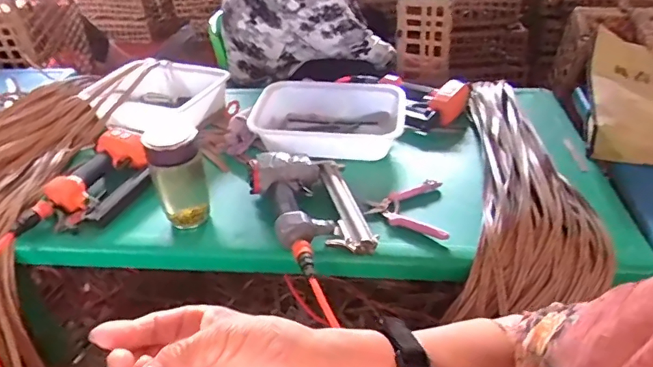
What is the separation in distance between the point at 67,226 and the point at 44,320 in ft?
1.201

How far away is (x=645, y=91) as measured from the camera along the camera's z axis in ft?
3.282

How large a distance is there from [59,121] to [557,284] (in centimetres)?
95.8

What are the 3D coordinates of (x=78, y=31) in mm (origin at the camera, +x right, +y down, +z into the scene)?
(-1066, -657, 2130)

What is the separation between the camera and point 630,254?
27.52 inches

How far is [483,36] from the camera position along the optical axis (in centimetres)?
261.1

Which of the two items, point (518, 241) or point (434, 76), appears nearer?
point (518, 241)

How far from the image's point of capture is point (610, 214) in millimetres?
791

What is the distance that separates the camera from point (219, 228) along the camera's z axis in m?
0.800

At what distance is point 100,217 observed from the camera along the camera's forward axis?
79.7 cm

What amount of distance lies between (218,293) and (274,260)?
62.8 cm

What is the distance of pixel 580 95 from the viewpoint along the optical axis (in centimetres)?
114.2

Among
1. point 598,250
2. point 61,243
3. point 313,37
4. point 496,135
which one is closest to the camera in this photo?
point 598,250

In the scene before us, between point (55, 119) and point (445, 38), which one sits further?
point (445, 38)

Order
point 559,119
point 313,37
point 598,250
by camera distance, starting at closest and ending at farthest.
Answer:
point 598,250
point 559,119
point 313,37

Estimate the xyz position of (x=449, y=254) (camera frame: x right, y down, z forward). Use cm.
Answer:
(17.7, 10.3, 71.6)

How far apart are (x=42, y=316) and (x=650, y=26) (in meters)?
1.534

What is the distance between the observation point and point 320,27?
1.384m

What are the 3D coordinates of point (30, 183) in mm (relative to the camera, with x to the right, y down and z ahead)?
(-525, -1, 877)

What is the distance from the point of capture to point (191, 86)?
1.147 m

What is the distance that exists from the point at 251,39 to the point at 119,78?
0.461 metres

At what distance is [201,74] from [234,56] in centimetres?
40.8

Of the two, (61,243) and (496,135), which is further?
(496,135)
